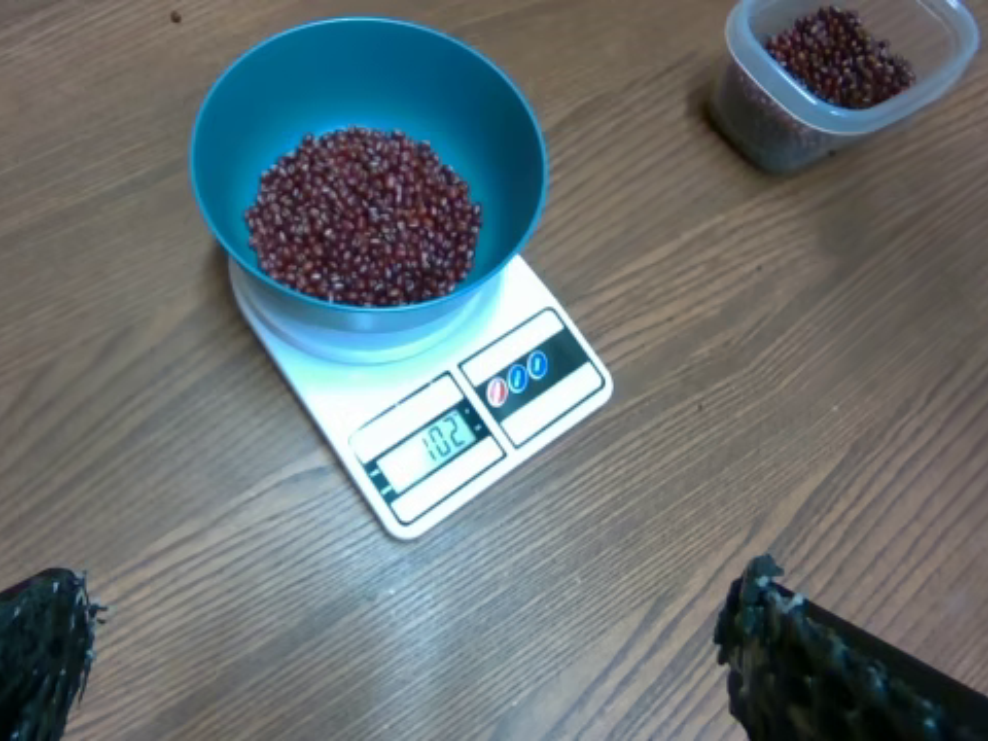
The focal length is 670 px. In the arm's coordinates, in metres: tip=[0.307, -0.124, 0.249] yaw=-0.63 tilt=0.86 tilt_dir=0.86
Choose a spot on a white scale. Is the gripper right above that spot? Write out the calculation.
White scale: at (443, 400)
Where the gripper would land: (365, 639)
Gap right in the picture ≈ 0.036 m
Gap up in the picture ≈ 0.118 m
Picture right, in the arm's axes = (cos(yaw), sin(yaw)) = (cos(-0.63), sin(-0.63)) = (0.808, -0.589)
Picture up, in the arm's axes = (-sin(yaw), cos(yaw)) = (0.589, 0.808)
Move = gap right × picture right + gap up × picture up = 0.036 × (0.808, -0.589) + 0.118 × (0.589, 0.808) = (0.099, 0.074) m
Goal = tip + move = (0.307, -0.124) + (0.099, 0.074) = (0.406, -0.050) m
Distance to move = √(0.099² + 0.074²) = 0.124 m
Lined up (within 0.02 m)? 0.124 ≥ 0.02, so no
